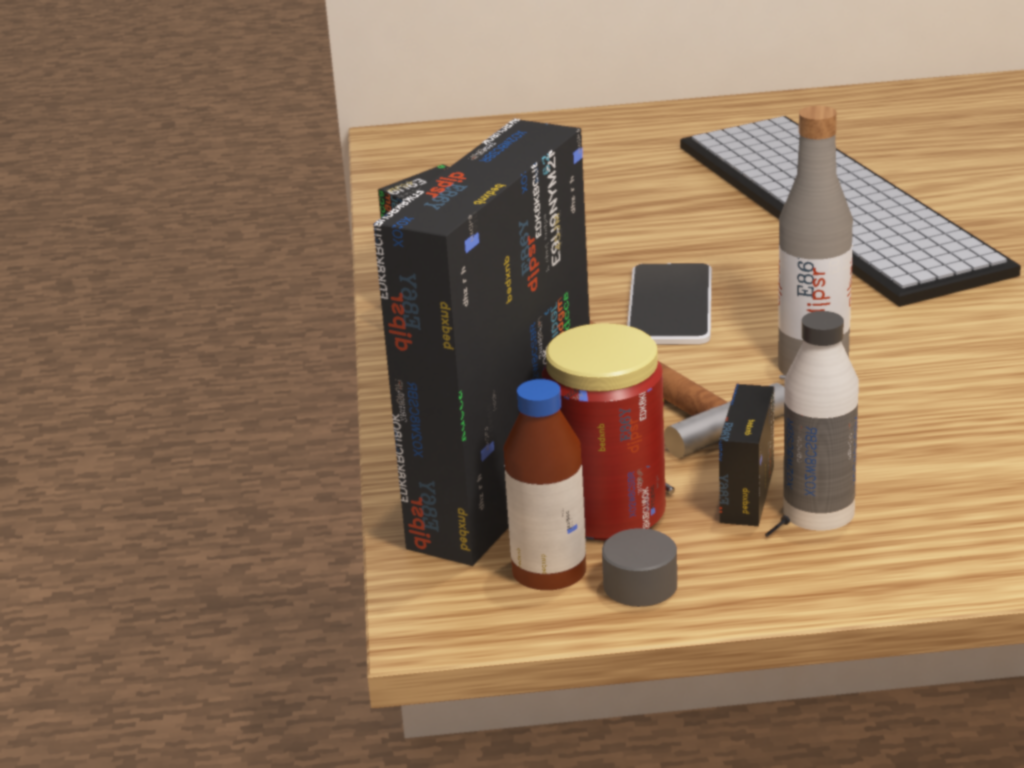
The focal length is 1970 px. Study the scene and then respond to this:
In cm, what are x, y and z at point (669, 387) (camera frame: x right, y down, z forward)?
(13.0, 0.3, 163.3)

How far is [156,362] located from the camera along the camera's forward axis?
3675 mm

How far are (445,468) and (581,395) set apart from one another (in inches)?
4.38

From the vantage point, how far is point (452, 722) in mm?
2666

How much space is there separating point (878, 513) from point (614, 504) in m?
0.20

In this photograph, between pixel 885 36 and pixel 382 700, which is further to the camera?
pixel 885 36

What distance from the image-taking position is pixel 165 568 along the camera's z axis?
306.8 cm

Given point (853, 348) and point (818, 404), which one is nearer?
point (818, 404)

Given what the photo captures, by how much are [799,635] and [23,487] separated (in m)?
2.19

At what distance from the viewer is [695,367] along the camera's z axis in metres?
1.70

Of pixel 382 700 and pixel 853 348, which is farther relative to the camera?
pixel 853 348

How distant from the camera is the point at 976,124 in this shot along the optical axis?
2146 mm

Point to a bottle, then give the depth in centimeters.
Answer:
(814, 237), 160.2 centimeters

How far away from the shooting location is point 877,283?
180.2 centimetres

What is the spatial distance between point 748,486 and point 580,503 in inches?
5.48

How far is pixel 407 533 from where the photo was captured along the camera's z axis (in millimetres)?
1471

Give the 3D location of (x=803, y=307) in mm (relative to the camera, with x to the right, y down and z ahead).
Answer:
(241, -63, 1635)

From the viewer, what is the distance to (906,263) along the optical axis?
1820mm
